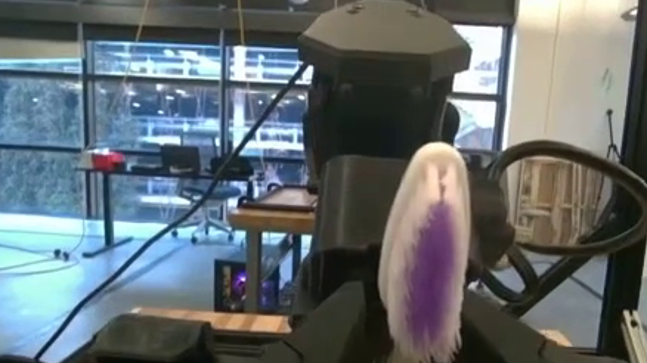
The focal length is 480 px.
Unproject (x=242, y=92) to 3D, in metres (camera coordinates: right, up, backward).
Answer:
(-0.744, 0.830, -4.630)

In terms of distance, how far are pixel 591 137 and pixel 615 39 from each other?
2.948 feet

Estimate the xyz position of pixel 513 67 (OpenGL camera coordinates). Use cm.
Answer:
(171.3, 102.8, -425.9)

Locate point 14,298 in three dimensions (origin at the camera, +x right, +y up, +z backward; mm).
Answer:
(-1973, -756, -3140)

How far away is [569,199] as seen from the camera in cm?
396.5

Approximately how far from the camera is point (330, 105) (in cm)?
18.8

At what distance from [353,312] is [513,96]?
180.84 inches

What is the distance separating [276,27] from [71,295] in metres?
2.759

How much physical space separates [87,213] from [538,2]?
4576 millimetres

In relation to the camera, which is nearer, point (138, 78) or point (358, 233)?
point (358, 233)

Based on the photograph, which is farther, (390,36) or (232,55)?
(232,55)

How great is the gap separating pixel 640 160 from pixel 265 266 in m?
1.788

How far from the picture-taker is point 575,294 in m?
3.372

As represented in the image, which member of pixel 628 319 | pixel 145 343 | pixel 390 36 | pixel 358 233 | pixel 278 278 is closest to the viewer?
pixel 358 233

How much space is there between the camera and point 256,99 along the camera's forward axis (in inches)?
181.97

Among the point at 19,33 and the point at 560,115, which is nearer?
the point at 560,115

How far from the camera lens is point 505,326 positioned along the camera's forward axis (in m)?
0.077

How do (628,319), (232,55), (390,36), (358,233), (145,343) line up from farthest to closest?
1. (232,55)
2. (628,319)
3. (390,36)
4. (145,343)
5. (358,233)

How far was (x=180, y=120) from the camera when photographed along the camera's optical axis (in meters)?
4.708

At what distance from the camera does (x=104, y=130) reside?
4.775m

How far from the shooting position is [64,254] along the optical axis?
4.019 metres

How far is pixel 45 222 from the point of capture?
471.2cm

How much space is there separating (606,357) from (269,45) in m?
4.336
